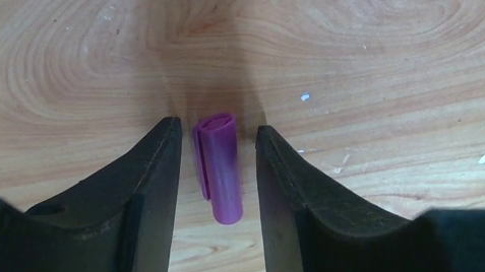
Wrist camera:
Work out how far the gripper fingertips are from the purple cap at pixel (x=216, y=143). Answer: 0.008m.
